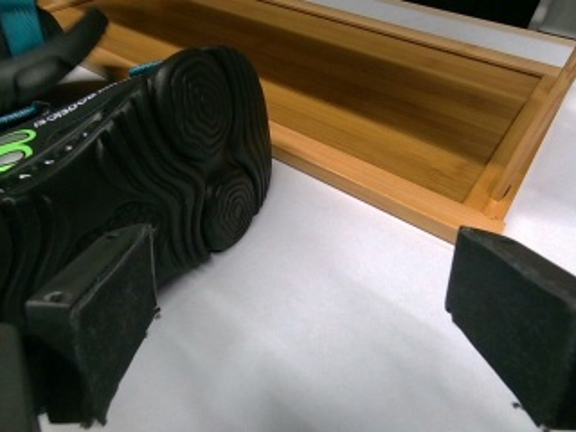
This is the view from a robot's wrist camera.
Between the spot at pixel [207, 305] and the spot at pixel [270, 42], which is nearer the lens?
The spot at pixel [207, 305]
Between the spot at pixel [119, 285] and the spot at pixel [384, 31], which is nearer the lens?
The spot at pixel [119, 285]
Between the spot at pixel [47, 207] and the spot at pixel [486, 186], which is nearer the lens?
The spot at pixel [47, 207]
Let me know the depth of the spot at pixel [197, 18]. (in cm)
38.2 cm
